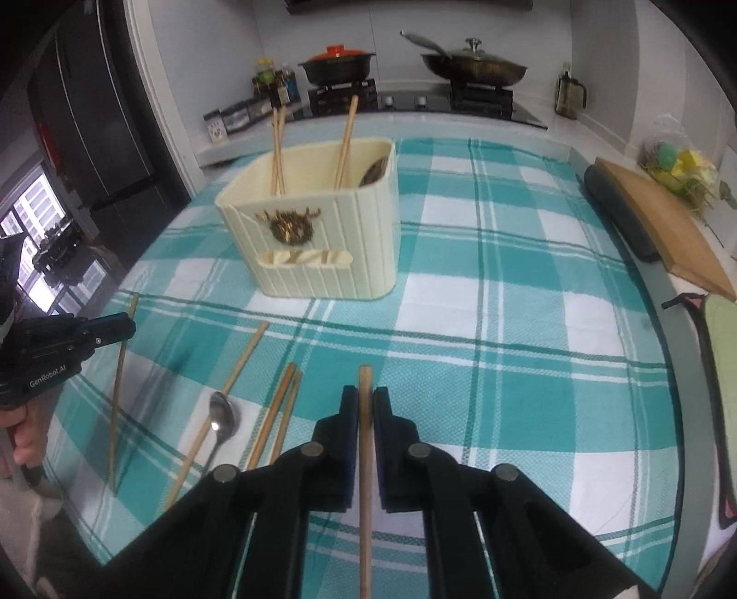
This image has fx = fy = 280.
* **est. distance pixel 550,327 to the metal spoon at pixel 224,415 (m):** 0.313
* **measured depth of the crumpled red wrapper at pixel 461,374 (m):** no crumpled red wrapper visible
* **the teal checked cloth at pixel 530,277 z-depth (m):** 0.277
